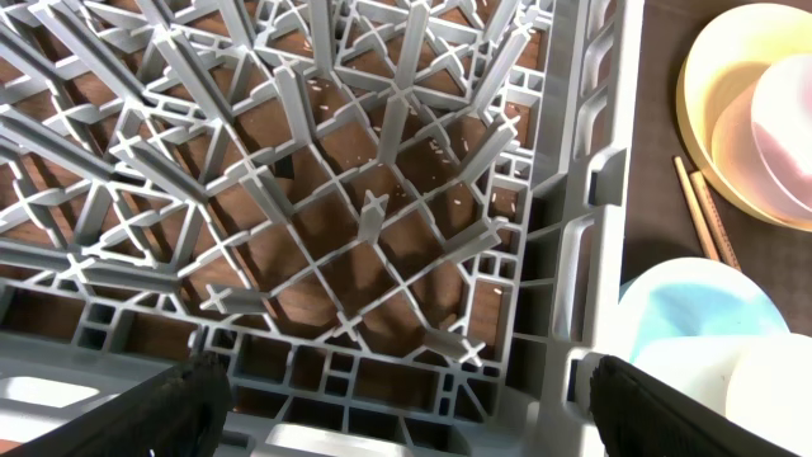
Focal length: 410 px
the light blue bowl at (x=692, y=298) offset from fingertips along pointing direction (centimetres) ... 13.1
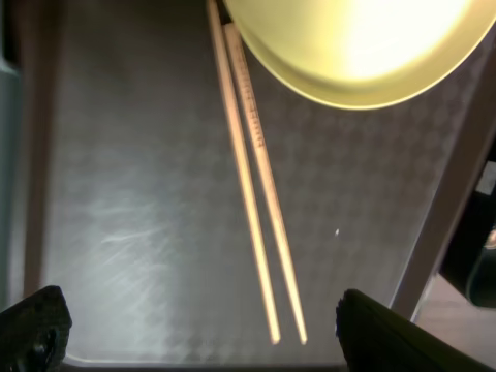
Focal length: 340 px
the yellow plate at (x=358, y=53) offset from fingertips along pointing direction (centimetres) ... 15.1
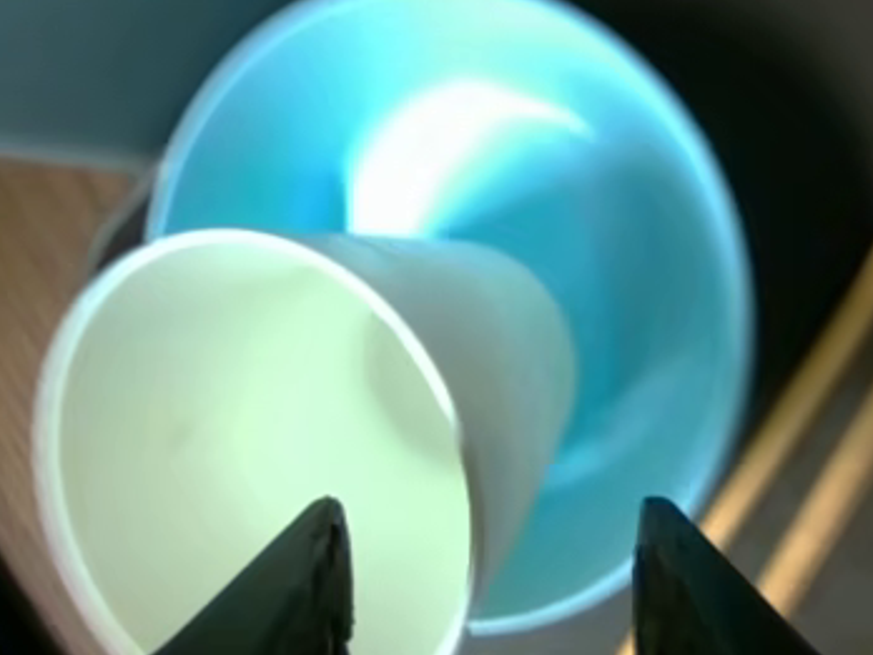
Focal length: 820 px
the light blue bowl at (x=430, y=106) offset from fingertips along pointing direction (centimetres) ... 10.3
